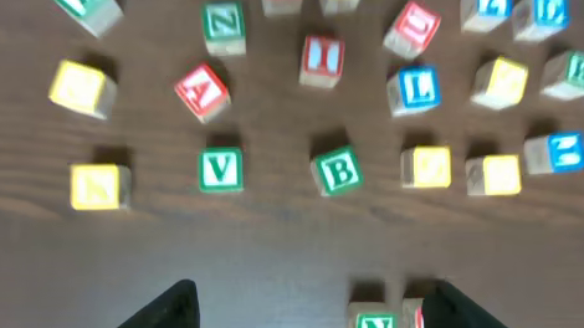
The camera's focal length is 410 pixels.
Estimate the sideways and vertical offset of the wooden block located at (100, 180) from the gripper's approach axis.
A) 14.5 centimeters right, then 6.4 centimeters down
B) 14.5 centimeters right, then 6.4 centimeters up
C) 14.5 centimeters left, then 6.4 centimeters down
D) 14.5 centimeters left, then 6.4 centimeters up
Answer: C) 14.5 centimeters left, then 6.4 centimeters down
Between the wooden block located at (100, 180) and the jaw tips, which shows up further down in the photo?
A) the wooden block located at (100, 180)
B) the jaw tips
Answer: B) the jaw tips
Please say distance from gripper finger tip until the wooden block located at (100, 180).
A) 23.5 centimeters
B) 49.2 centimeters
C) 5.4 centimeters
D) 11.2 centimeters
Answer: A) 23.5 centimeters
